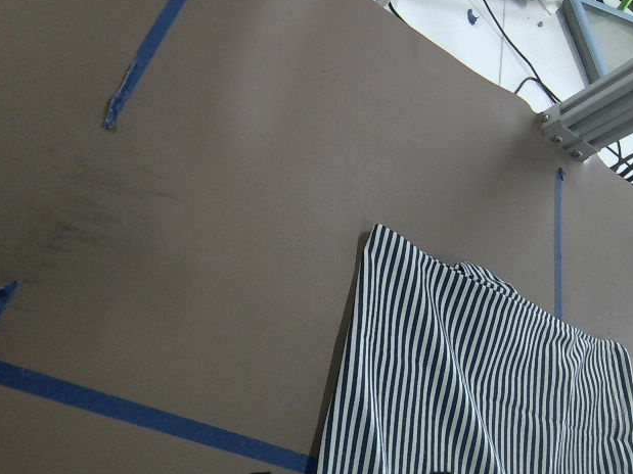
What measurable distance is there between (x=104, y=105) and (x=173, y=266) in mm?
108

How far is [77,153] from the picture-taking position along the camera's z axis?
0.274 m

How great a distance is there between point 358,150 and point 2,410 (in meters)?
0.282

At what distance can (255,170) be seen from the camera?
1.073 feet

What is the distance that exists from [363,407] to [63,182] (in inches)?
8.79

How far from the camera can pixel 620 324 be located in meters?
0.467

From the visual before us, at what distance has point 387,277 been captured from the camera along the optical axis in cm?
34.7

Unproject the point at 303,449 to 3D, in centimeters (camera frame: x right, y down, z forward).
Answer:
(-0.8, 12.5, 27.7)

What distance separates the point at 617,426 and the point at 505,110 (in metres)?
0.317

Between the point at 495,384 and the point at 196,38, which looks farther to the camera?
the point at 495,384

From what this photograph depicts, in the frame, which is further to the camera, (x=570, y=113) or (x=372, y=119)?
(x=570, y=113)

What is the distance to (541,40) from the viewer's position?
81.7 cm

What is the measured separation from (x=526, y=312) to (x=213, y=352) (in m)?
0.272

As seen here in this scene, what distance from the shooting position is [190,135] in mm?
312

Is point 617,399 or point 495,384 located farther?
point 617,399

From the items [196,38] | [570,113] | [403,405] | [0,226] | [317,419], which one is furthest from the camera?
[570,113]

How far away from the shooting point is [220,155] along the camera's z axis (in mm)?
318

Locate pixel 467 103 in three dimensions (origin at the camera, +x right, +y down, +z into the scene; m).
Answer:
(0.149, -0.132, 0.470)

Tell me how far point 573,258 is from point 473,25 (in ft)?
1.424

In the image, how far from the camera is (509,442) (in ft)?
1.155

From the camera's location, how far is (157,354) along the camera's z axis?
0.258m

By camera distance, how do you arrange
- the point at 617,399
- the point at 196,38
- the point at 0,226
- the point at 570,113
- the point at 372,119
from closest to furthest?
the point at 0,226, the point at 196,38, the point at 372,119, the point at 617,399, the point at 570,113

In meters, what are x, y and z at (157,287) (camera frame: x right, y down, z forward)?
(-0.090, 0.029, 0.270)
